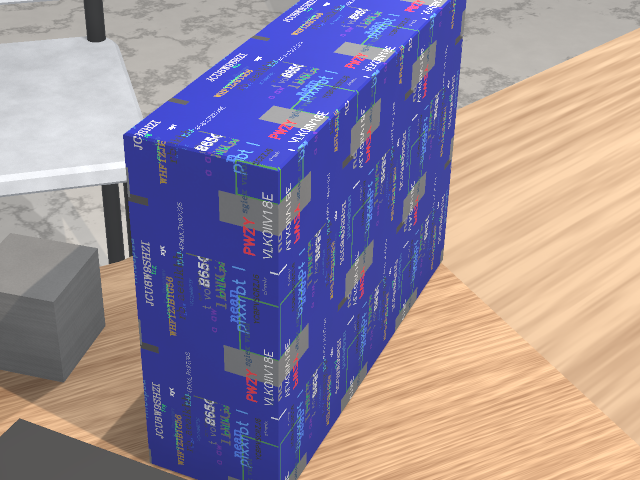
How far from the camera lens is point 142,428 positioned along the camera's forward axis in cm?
51.3

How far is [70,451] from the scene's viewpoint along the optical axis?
15.92 inches

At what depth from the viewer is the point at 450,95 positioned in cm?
56.5

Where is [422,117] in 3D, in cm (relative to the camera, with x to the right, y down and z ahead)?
(4.7, -5.6, 53.0)

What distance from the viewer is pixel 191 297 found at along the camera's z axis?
1.424 ft

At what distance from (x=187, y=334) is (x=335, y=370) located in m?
0.082

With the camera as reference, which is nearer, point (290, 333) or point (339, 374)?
point (290, 333)

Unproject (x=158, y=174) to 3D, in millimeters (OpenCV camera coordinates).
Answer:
(-58, -23, 411)

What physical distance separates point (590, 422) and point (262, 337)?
0.583ft

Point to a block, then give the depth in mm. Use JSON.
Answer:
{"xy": [48, 305], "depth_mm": 515}

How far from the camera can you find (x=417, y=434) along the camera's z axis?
1.682 ft

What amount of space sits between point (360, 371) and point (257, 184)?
0.167 meters

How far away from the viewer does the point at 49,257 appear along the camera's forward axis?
544 millimetres

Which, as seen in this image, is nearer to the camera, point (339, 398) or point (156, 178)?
point (156, 178)

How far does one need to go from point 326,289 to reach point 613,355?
0.180 metres

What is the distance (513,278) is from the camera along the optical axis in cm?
62.3

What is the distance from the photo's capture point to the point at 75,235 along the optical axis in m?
2.126

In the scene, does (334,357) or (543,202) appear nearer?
(334,357)
